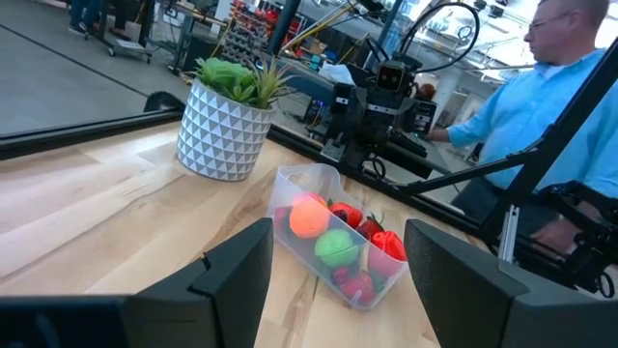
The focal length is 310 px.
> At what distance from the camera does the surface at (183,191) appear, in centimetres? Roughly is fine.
34
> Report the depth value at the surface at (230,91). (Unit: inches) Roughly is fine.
17
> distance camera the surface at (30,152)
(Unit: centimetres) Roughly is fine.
32
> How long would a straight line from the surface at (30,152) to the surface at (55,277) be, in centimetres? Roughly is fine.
19
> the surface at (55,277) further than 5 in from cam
yep
